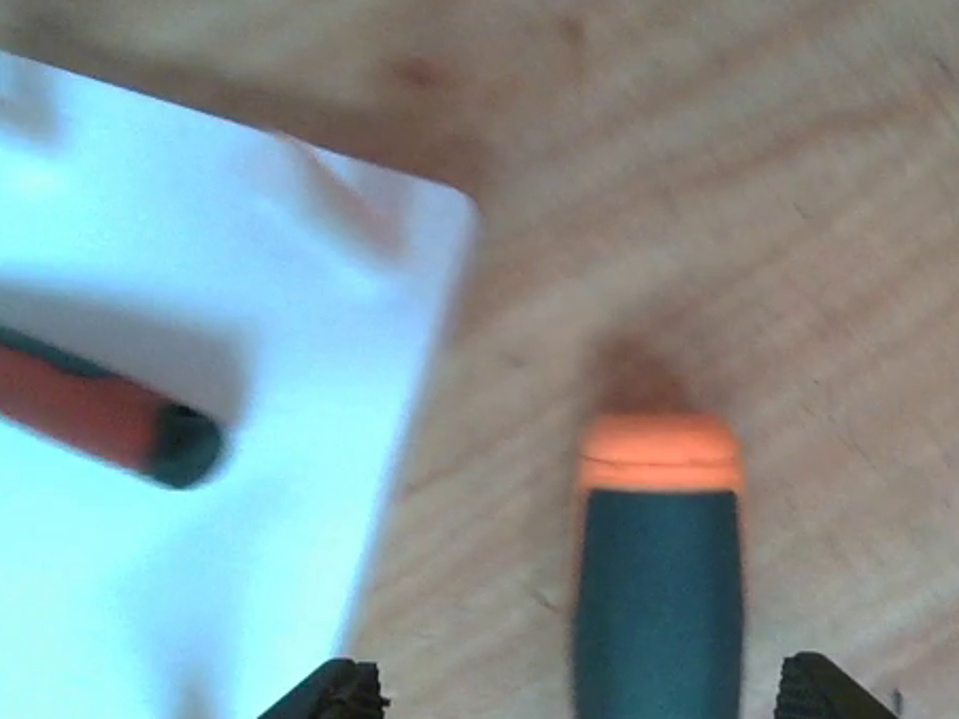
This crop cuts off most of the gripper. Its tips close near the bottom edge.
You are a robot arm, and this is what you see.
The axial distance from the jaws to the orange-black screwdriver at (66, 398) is 7.3 centimeters.
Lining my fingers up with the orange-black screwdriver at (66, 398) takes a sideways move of 10.2 centimeters left.
